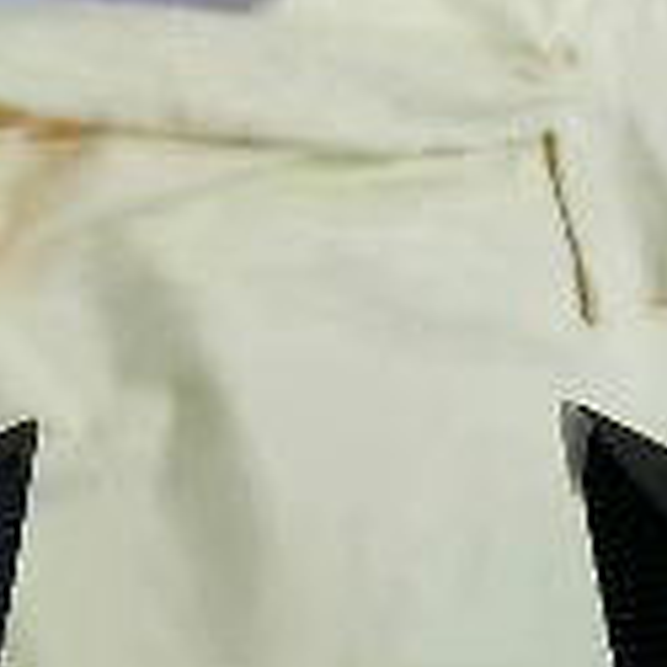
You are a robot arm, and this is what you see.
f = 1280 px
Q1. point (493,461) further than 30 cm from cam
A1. yes

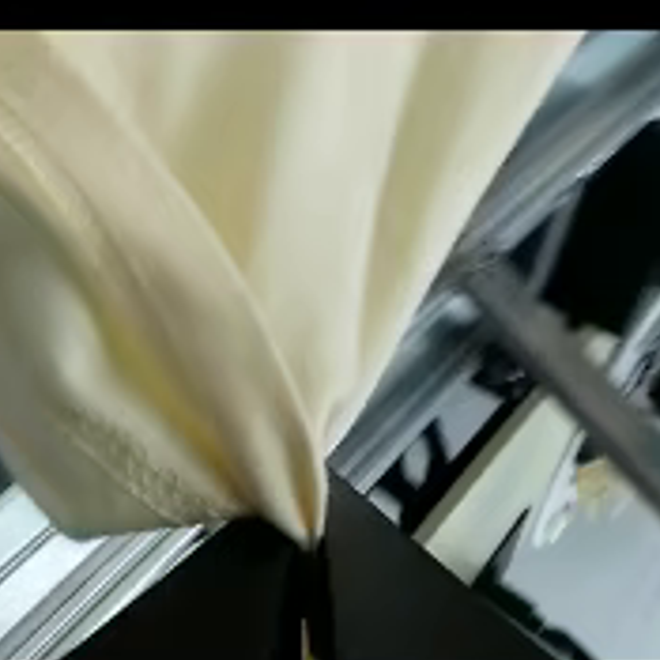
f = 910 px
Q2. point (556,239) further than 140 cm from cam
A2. no

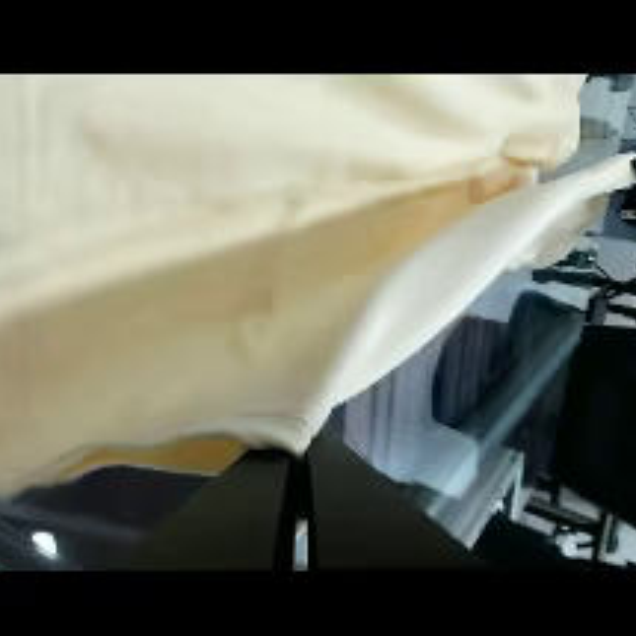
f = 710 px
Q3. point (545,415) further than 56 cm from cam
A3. yes

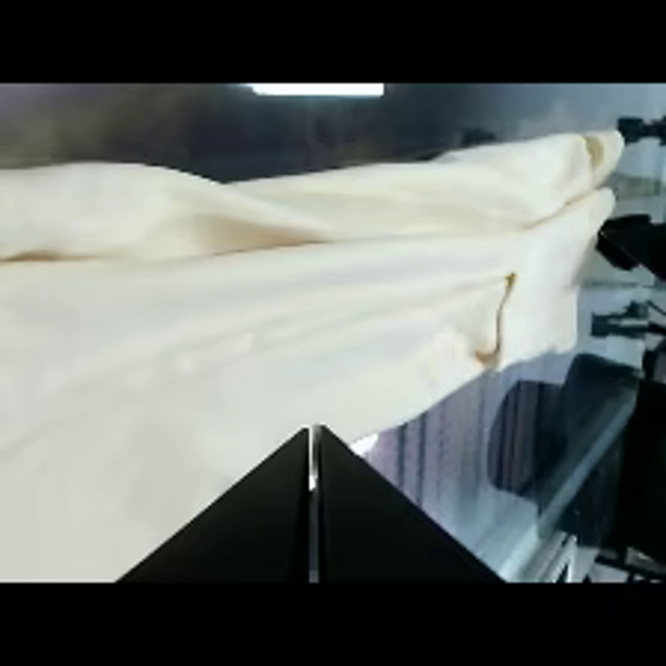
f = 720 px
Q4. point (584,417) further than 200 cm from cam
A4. no

